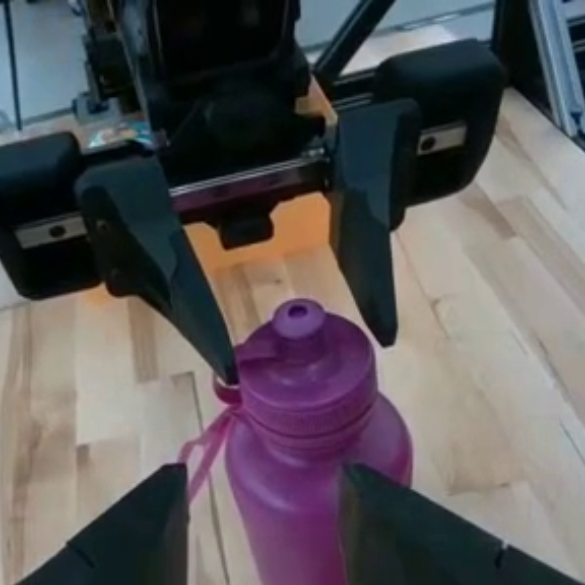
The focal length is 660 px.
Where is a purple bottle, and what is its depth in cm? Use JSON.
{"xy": [319, 423], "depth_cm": 20.9}
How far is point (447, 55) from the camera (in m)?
0.225
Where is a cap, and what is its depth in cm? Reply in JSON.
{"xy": [307, 362], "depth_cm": 21.1}
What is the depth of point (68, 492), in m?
0.423
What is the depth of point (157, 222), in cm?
21.2
